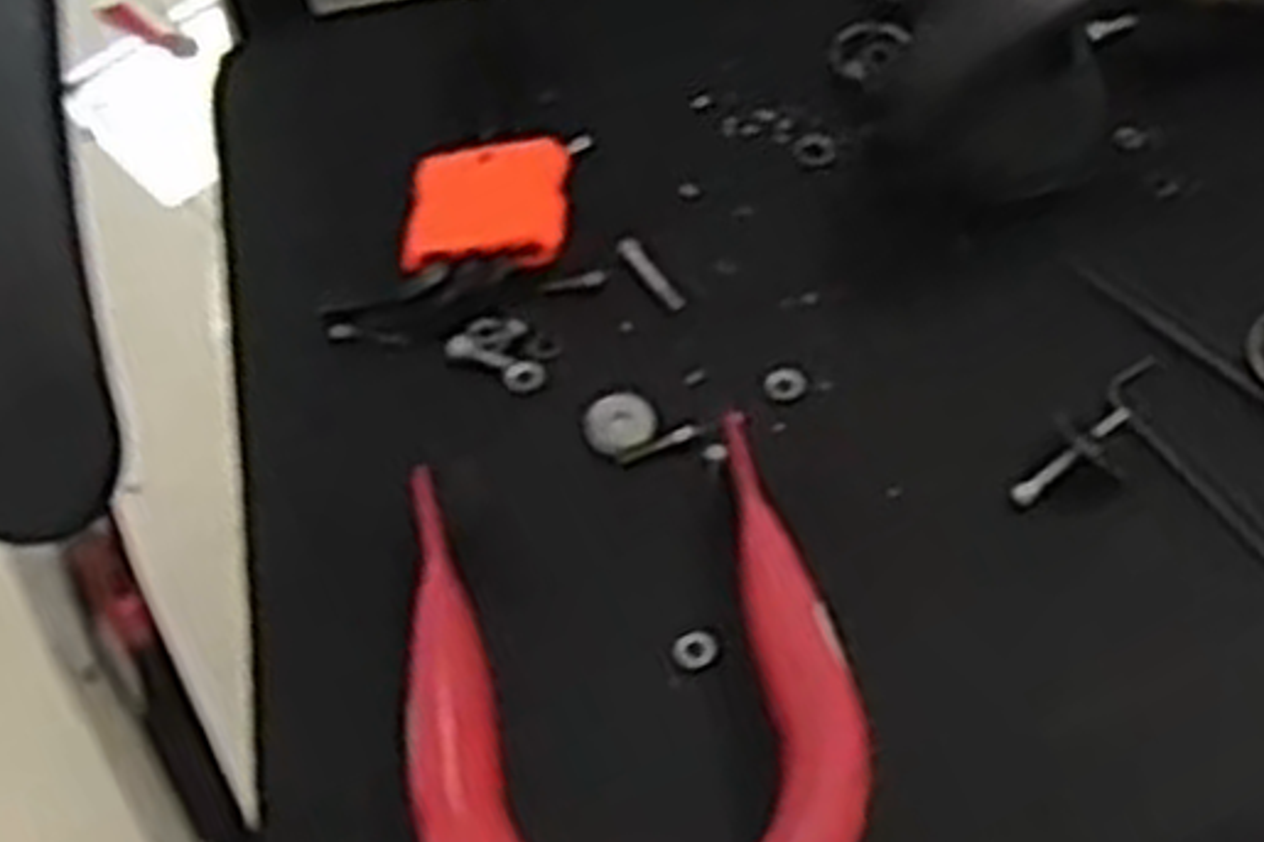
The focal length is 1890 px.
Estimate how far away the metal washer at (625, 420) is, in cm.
63.5
